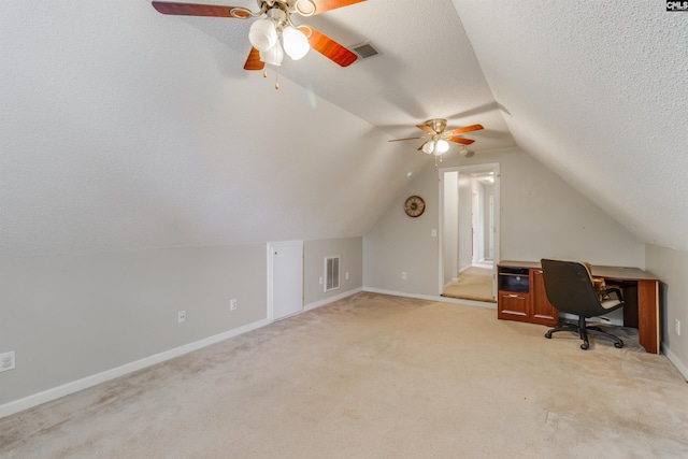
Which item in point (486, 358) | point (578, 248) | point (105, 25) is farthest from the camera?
point (578, 248)

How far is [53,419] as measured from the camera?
2045mm

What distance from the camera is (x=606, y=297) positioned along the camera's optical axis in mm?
3262

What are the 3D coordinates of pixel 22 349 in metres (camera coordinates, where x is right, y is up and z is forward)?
(-2.27, -0.85, 2.18)

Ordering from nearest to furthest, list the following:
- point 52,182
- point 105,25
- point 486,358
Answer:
point 105,25 → point 52,182 → point 486,358

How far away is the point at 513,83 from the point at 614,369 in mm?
2605

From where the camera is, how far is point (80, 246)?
242 cm

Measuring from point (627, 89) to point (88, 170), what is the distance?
2.89 metres

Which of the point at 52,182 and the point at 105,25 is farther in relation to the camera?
the point at 52,182

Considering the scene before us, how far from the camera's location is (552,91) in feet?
5.62

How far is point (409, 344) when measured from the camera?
3305mm

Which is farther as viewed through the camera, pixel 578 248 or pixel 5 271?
pixel 578 248

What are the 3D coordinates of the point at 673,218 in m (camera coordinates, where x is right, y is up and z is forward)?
(2.26, 0.07, 2.12)

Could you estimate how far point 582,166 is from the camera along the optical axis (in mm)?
2693

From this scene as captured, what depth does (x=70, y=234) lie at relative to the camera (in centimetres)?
230

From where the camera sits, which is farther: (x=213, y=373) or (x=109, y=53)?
(x=213, y=373)

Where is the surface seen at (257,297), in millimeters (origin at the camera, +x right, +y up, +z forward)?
(-1085, -849, 3881)

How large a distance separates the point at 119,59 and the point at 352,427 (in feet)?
8.33

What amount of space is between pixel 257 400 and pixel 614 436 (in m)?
2.28

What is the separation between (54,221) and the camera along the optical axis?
7.10ft

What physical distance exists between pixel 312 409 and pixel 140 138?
7.17 ft

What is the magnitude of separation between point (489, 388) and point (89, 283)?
3.28 m

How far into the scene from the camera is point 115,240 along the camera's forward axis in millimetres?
2578
